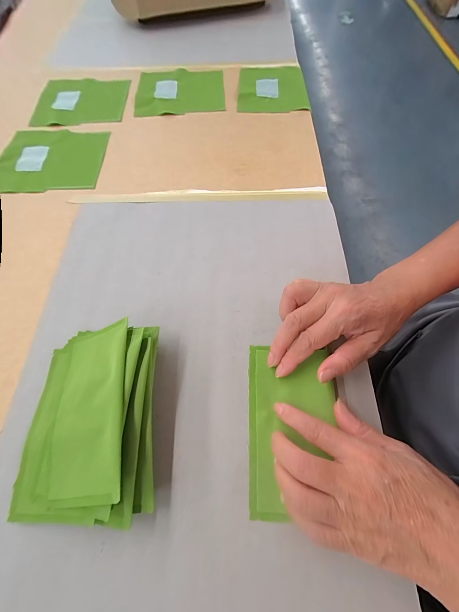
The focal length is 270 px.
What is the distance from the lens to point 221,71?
53.5 centimetres

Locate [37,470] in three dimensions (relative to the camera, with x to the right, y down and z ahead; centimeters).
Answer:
(-17.0, 14.6, 24.1)

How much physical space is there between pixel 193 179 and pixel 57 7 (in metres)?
0.596

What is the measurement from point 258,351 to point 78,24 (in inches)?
34.18

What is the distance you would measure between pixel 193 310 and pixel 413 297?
0.229 metres

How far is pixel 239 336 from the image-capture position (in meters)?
0.303

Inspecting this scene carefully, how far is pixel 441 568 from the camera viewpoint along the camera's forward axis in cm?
16.9

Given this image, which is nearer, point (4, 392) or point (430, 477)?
point (430, 477)

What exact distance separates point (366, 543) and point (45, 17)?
1008mm

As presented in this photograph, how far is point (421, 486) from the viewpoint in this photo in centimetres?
18.8

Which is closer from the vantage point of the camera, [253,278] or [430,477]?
[430,477]

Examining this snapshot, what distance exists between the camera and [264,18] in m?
0.639

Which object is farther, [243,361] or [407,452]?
[243,361]

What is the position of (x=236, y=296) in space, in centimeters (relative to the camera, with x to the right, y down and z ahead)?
(0.9, -1.1, 32.7)

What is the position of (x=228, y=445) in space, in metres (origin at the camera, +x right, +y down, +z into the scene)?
(-0.001, 0.132, 0.257)

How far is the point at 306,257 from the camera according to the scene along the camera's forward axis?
1.108 ft

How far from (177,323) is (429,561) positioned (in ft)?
0.884

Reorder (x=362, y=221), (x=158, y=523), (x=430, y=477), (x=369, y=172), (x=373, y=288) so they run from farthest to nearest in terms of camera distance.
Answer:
1. (x=369, y=172)
2. (x=362, y=221)
3. (x=373, y=288)
4. (x=158, y=523)
5. (x=430, y=477)

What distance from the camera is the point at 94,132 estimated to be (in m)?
0.461

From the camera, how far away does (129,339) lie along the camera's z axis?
0.866 feet

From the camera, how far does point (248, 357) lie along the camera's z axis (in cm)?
29.3

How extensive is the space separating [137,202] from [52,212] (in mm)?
119

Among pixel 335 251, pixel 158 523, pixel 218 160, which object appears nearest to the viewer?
pixel 158 523
